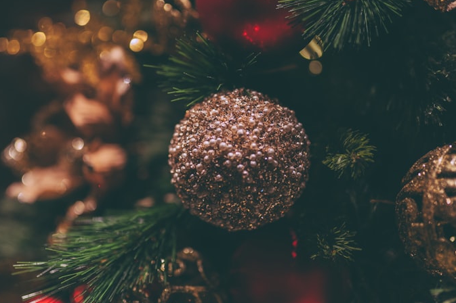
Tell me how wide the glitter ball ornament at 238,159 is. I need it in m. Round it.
0.08 m
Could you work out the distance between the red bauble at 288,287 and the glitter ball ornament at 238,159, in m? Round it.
0.09 m
